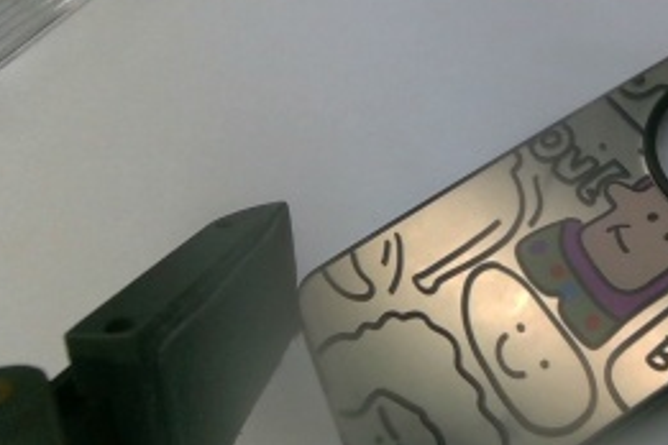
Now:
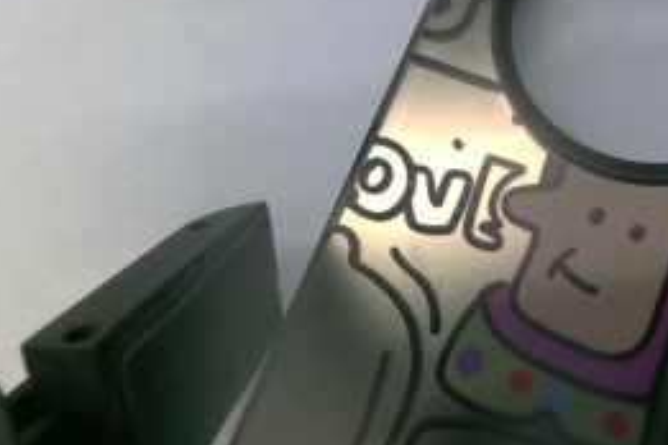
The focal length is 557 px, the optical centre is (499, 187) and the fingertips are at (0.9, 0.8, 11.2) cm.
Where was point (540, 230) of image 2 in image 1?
[617, 207]
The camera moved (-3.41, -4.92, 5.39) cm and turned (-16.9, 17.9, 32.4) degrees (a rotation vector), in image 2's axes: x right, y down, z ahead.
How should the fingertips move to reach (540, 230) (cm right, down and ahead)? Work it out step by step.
Match in image 1: (617, 207)
Lens distortion: small
Without the rotation = (617, 207) rotated by (16.9, -17.9, -32.4) degrees = (395, 28)
Shift in y = 28 - 230 = -202 px
Pixels from centre = 28 - 187 = -159 px
Depth = (focal length * move down - pixels from centre * move ahead) / shift = (557 * (-4.92) - (-159) * 5.39) / (-202) = (-2740.44 - (-857.01)) / (-202) = -1883.43 / (-202) = 9.3 cm
Right of the camera = (x - centre x) * depth / focal length = (540 - 499) * 9.3 / 557 = 0.7 cm
Down from the camera = (y - centre y) * depth / focal length = (230 - 187) * 9.3 / 557 = 0.7 cm
From the fingertips = (right, down, depth) - fingertips = (0.7, 0.7, 9.3) - (0.9, 0.8, 11.2) = (-0.2, -0.1, -1.9) cm
Between the fingers? yes
